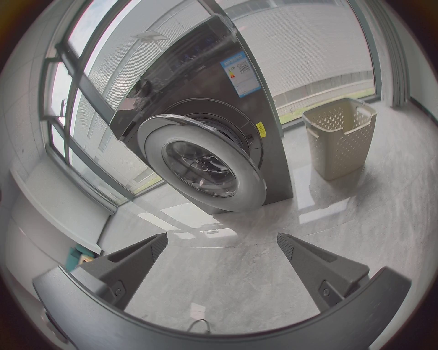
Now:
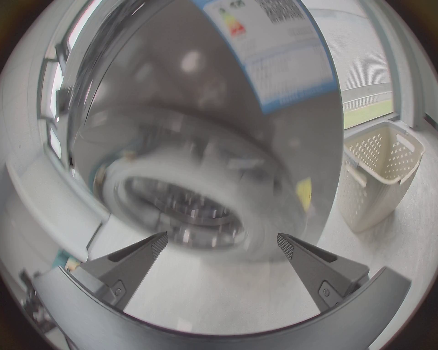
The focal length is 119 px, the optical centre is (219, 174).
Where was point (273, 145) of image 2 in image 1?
[242, 110]
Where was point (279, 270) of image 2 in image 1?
[271, 210]
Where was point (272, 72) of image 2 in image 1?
[239, 89]
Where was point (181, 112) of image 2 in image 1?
[213, 101]
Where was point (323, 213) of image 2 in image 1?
[277, 142]
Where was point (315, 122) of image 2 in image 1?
[255, 101]
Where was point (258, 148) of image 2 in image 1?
[238, 111]
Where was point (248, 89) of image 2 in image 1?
[233, 94]
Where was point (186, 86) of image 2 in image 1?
[215, 94]
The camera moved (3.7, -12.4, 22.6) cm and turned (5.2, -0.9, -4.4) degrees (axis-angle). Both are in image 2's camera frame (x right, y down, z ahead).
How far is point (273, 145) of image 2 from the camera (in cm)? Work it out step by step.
Match in image 1: (242, 110)
Lens distortion: too large to triangulate
Depth by eye ~ 10.2 cm
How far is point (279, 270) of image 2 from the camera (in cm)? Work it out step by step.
Match in image 1: (271, 210)
Lens distortion: too large to triangulate
Depth by eye ~ 38.7 cm
